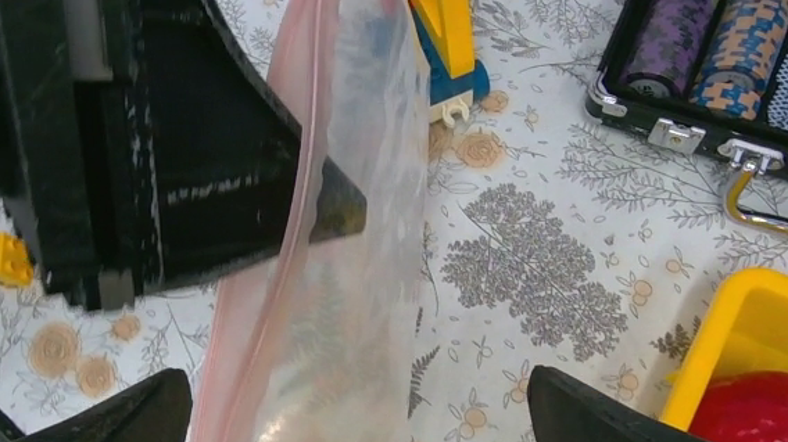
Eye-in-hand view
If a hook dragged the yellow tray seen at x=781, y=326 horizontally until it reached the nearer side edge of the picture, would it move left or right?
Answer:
Right.
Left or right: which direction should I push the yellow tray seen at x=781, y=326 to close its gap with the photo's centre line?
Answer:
Left.
